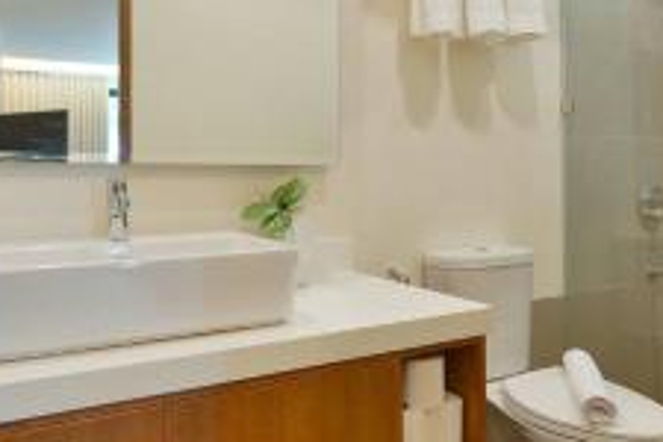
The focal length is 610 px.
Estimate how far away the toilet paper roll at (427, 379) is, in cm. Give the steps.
Edge pixels: (424, 357), (424, 409)
Actual span ≈ 11.4 cm
Span in pixels = 409 - 357 = 52 px
Depth = focal length × actual span / span in pixels = 610 × 11.4 / 52 = 133.7 cm
